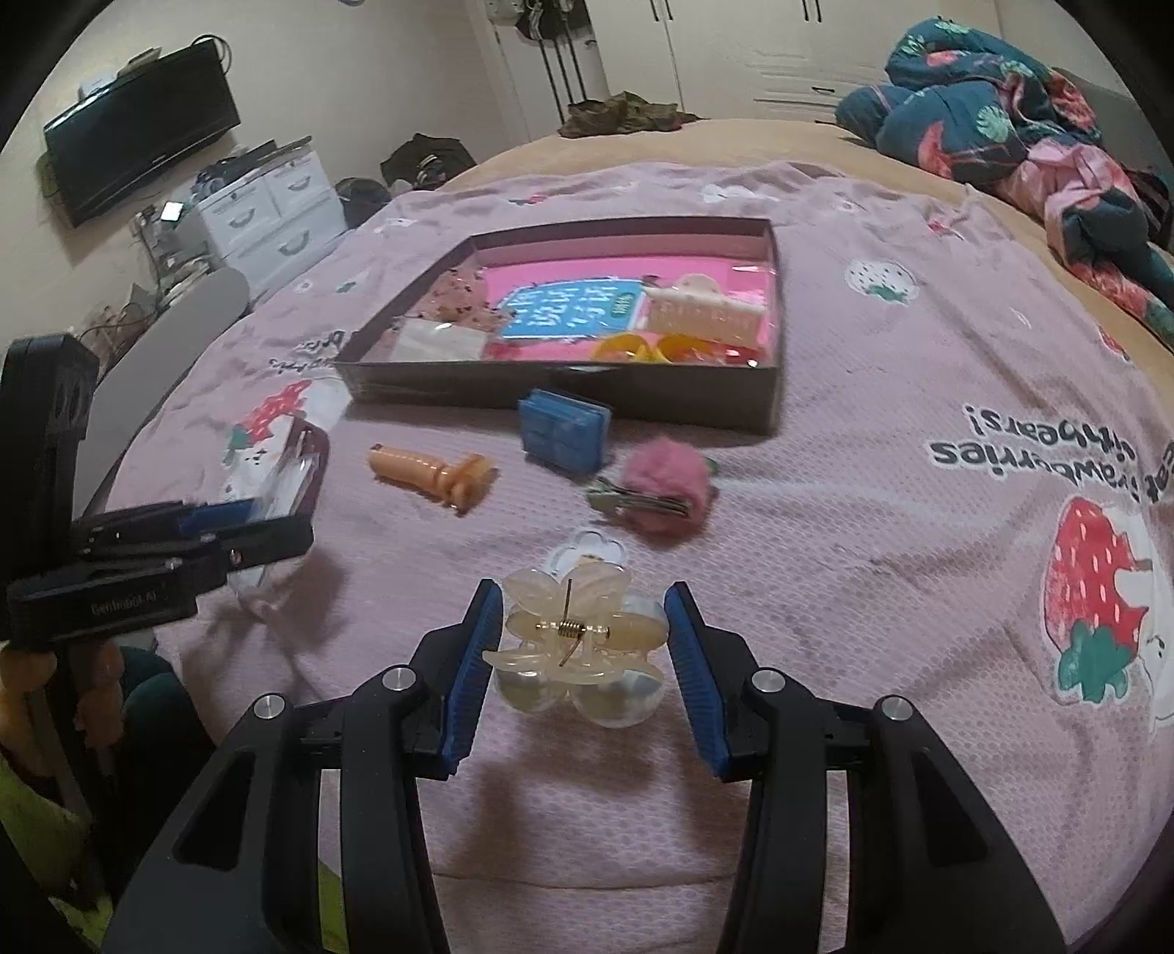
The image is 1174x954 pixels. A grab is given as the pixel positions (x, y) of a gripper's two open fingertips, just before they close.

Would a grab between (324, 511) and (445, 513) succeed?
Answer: No

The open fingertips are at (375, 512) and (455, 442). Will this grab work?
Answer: Yes

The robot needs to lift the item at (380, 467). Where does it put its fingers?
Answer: [[404, 507], [439, 450]]

